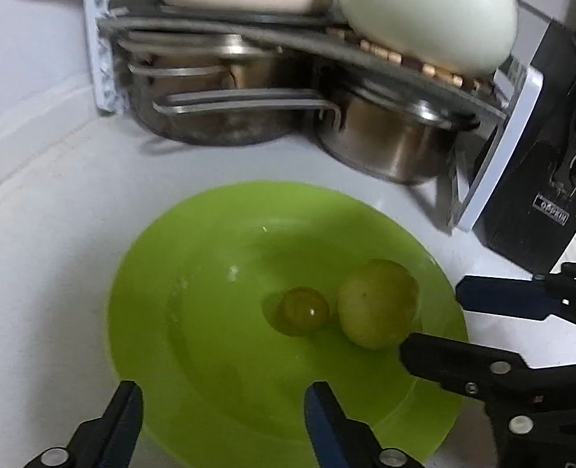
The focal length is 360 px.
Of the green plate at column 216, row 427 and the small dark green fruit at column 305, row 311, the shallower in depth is the green plate.
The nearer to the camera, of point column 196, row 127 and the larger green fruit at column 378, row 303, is the larger green fruit at column 378, row 303.
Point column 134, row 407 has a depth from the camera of 9.3 centimeters.
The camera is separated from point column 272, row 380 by 17.9 centimeters.
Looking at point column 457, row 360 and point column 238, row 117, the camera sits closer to point column 457, row 360.
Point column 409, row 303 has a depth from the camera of 17.9 centimeters.
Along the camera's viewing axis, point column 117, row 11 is 28.7 centimeters out.
